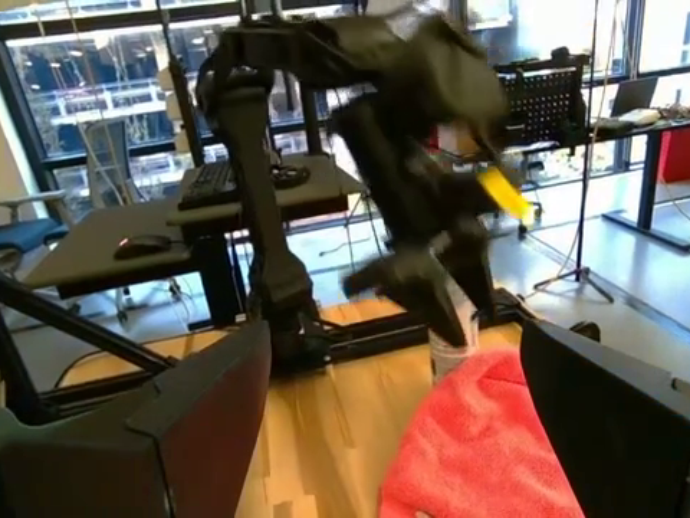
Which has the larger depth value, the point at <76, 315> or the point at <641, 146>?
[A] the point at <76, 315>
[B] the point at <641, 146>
B
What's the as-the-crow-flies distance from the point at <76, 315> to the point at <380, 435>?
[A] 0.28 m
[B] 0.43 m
B
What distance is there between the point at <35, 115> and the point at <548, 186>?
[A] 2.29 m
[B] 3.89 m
B
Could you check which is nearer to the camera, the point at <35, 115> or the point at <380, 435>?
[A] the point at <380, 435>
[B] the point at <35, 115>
A
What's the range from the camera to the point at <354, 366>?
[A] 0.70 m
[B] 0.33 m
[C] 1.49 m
A
